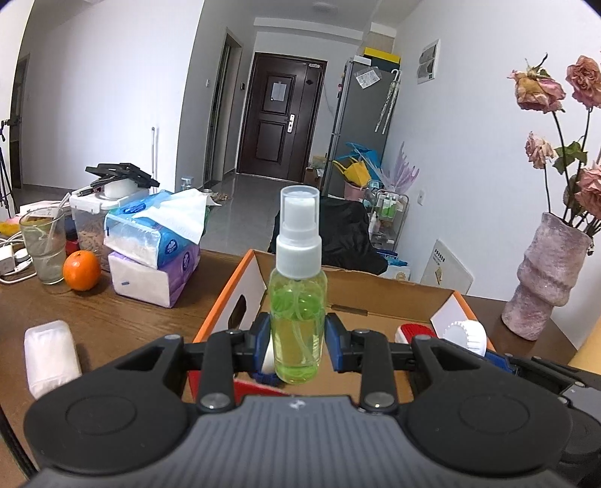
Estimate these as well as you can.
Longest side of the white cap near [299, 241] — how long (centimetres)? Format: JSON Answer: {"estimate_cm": 4.3}
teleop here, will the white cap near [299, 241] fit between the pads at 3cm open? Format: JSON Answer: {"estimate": true}
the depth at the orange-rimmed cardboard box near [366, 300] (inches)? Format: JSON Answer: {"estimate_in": 16.6}
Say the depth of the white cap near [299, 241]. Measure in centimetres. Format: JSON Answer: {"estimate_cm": 12.4}
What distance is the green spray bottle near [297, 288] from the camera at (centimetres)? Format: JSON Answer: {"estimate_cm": 13.0}
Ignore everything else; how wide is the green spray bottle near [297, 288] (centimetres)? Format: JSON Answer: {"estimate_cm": 2.8}
